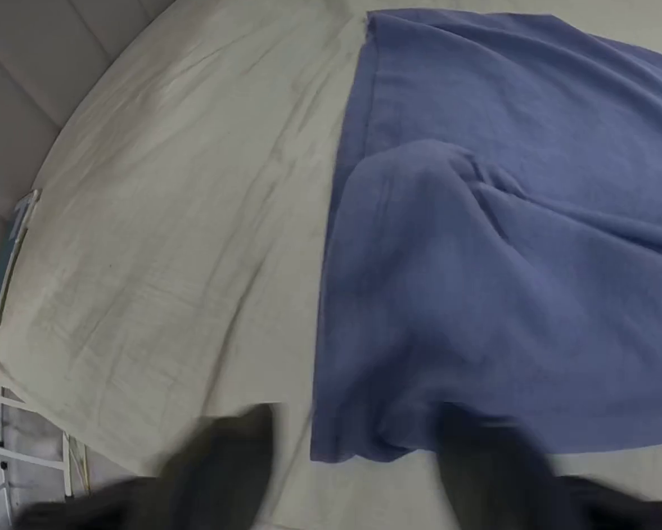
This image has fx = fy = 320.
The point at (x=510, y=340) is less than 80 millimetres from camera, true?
No.
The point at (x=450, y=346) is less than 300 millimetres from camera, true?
Yes.
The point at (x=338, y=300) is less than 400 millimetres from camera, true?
Yes.
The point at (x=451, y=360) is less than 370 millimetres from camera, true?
Yes.
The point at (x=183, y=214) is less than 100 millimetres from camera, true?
No.
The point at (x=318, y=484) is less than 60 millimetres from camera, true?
No.
